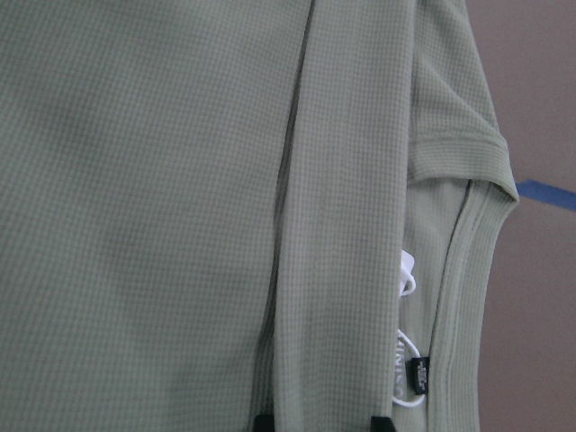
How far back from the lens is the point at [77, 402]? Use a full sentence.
From the look of it, the point at [77, 402] is 5.1 in from the camera.
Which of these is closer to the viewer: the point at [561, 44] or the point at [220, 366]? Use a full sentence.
Of the two, the point at [561, 44] and the point at [220, 366], the one nearest the camera is the point at [220, 366].
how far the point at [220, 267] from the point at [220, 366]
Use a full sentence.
Taking depth into account, the point at [220, 267] and the point at [220, 366] are 1.4 in apart.
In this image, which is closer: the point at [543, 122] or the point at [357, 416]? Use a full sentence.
Depth-wise, of the point at [543, 122] and the point at [357, 416], the nearer is the point at [357, 416].
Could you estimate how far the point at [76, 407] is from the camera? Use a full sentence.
From the look of it, the point at [76, 407] is 5.1 in from the camera.
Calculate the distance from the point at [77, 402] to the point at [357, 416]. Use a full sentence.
The segment joining the point at [77, 402] and the point at [357, 416] has a length of 3.7 in.
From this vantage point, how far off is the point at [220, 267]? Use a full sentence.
The camera sees the point at [220, 267] at a depth of 6.0 in.
